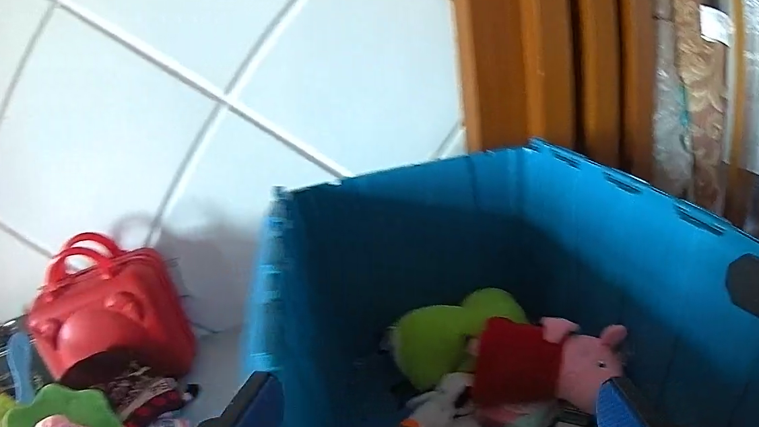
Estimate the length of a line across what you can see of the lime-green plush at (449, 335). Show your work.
True size ≈ 18.9 cm
Opposite edges: (395, 362), (516, 303)
Size in the image = √((516 − 395)² + (362 − 303)²) = 135 px
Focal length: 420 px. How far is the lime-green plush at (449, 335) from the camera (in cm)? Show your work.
Depth = focal length × true size ÷ size in the image = 420 × 18.9 ÷ 135 = 58.8 cm
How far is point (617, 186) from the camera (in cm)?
44.0
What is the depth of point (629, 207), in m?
0.426
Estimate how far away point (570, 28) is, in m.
0.674
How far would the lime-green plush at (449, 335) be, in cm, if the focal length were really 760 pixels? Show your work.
Depth = focal length × true size ÷ size in the image = 760 × 18.9 ÷ 135 = 106.4 cm
